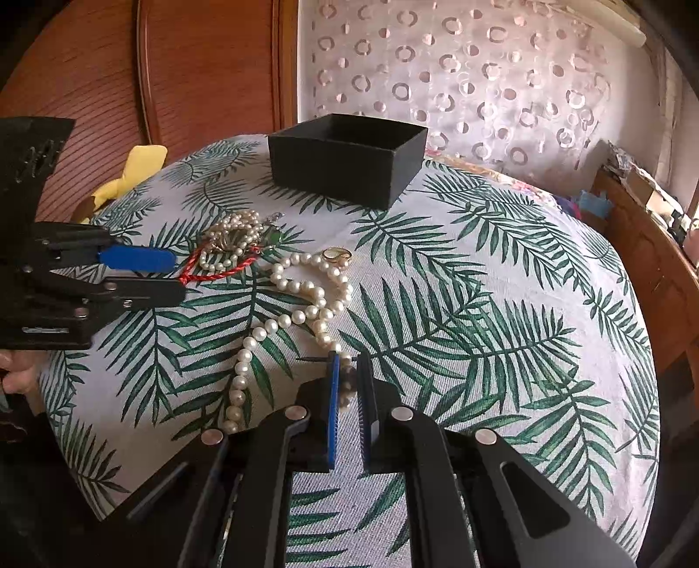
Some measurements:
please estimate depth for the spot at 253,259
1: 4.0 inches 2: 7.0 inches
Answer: 2
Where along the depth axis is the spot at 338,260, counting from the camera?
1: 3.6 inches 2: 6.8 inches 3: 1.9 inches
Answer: 2
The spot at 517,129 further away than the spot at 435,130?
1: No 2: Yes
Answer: 1
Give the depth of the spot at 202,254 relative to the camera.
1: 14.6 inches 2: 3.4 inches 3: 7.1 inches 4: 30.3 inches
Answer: 3
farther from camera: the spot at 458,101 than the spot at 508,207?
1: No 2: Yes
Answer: 2
